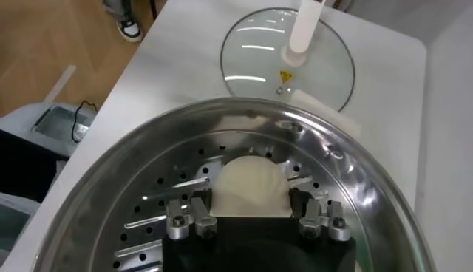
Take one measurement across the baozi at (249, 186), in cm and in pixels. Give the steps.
Actual size ≈ 7.3 cm
Edges: (213, 186), (288, 186)
Size in pixels = 288 - 213 = 75 px
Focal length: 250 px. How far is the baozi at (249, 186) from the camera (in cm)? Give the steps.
Depth = focal length * actual size / size in pixels = 250 * 7.3 / 75 = 24.3 cm
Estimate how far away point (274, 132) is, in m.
0.26
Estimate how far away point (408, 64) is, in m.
0.55
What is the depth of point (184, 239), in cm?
14.3
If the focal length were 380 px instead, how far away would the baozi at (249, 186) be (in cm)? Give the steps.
Depth = focal length * actual size / size in pixels = 380 * 7.3 / 75 = 37.0 cm
